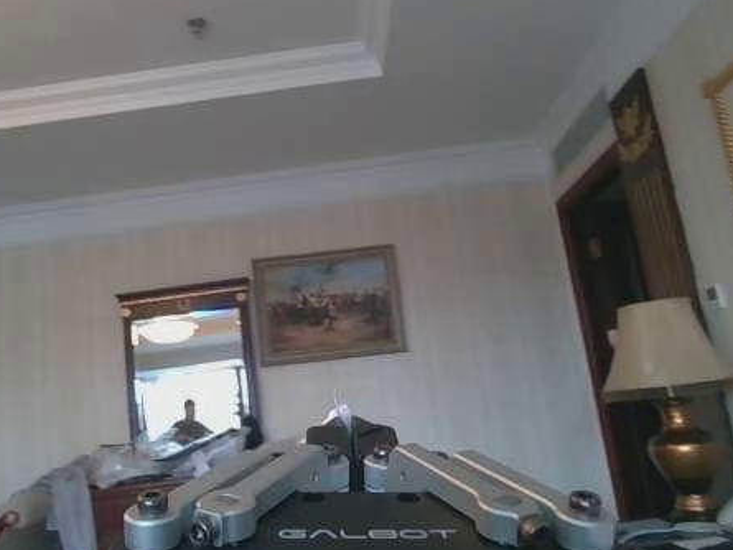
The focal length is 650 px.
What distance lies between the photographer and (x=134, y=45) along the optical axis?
2554mm

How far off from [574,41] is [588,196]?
87.4 centimetres

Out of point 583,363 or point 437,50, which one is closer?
point 437,50

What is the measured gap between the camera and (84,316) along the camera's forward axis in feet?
11.666

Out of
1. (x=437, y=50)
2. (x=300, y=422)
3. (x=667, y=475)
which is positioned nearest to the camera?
(x=667, y=475)

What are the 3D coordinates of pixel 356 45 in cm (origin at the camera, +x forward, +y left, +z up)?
(283.0, 4.7, 100.1)

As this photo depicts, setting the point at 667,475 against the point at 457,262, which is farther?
the point at 457,262

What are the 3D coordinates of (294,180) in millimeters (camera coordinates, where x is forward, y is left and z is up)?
(3778, 429, 554)

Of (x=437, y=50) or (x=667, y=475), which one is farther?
(x=437, y=50)

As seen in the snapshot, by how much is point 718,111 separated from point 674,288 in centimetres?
70.7

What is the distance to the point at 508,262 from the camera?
3.735 meters

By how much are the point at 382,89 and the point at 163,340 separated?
178.9 centimetres

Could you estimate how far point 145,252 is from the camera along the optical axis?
365.1 centimetres

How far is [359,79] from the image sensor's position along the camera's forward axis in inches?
113.69

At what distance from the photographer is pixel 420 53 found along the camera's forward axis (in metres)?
2.768

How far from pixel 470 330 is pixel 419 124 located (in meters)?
1.160

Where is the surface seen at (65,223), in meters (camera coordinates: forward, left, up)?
(3.659, 1.772, 0.306)

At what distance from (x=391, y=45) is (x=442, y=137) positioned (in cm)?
104.7

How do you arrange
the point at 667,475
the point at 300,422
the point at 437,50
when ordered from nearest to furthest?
the point at 667,475 → the point at 437,50 → the point at 300,422

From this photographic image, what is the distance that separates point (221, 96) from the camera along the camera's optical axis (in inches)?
110.53

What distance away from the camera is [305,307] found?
11.902ft

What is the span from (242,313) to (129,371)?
0.704m

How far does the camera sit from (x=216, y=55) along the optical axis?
273.5cm
